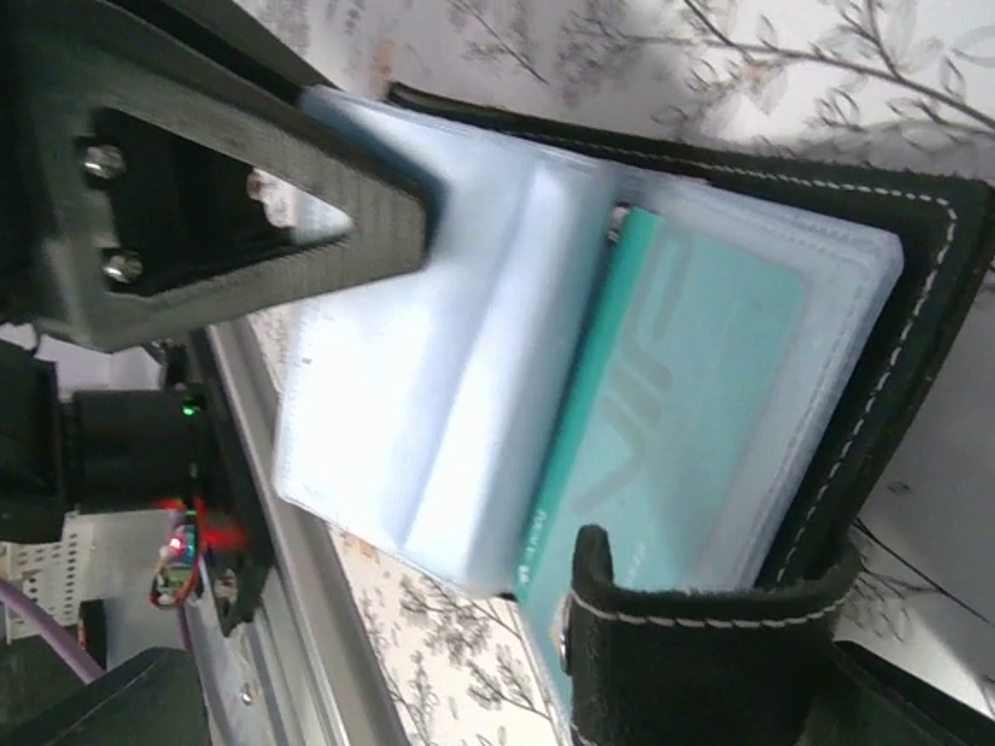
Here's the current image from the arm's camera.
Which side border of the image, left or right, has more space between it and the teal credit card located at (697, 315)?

left

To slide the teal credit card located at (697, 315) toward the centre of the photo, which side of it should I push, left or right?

right

